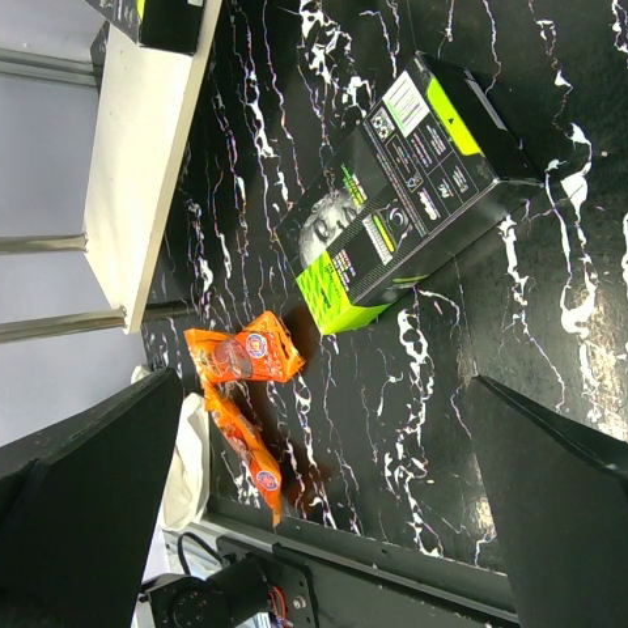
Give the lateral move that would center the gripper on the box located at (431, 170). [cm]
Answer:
right by 6.6 centimeters
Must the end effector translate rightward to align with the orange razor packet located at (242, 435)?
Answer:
no
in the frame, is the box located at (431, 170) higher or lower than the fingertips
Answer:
higher
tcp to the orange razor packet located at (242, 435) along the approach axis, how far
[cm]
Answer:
approximately 19.0 centimeters
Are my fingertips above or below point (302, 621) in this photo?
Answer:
above
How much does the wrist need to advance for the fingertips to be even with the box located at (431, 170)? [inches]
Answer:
approximately 7.1 inches
